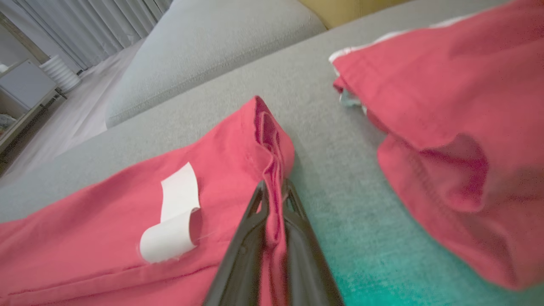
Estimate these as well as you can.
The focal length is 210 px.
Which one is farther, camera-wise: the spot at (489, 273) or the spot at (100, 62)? spot at (100, 62)
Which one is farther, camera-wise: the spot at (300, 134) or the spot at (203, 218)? spot at (300, 134)
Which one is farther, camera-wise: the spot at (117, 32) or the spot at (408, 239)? spot at (117, 32)
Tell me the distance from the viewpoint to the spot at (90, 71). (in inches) 108.7
